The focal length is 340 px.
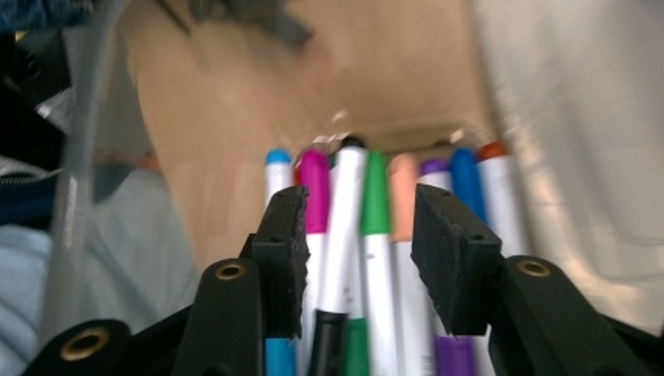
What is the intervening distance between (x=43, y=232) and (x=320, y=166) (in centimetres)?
25.9

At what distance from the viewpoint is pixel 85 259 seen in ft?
0.285

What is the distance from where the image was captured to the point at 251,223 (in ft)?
0.701

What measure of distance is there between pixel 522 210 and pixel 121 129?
0.180 metres

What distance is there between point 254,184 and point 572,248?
179 millimetres

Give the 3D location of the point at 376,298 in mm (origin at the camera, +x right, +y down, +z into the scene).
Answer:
(23, 56, 172)

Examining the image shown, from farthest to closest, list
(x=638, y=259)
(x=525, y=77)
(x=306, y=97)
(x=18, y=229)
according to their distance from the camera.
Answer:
(x=18, y=229) → (x=306, y=97) → (x=525, y=77) → (x=638, y=259)

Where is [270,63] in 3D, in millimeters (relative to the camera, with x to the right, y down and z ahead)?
(-43, -88, 239)

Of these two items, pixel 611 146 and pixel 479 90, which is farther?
pixel 479 90

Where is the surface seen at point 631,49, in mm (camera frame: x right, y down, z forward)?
(160, -74, 181)

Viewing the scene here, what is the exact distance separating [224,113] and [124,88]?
133 millimetres

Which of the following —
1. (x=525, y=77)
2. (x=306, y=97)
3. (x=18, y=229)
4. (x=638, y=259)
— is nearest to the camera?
(x=638, y=259)

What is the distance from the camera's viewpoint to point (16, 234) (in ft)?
0.882

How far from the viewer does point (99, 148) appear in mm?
96

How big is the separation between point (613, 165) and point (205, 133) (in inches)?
9.45

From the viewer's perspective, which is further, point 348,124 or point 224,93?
point 224,93

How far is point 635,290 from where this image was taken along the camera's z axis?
0.158m

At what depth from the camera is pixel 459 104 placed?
204 millimetres

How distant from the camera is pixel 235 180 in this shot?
22.3 centimetres

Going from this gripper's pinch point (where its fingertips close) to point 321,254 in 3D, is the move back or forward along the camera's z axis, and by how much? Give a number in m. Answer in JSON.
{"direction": "forward", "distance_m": 0.066}

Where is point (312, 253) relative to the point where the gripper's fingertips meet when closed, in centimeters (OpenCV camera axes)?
(-1.9, 2.7, 6.6)

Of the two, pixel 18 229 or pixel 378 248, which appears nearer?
pixel 378 248

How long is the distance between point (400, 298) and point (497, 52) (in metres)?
0.149

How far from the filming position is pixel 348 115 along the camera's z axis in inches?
8.67

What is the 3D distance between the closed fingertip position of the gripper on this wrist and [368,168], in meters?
0.074

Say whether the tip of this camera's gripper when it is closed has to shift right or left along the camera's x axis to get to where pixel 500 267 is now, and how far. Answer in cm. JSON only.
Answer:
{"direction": "right", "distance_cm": 2.7}

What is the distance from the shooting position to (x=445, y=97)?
8.18 inches
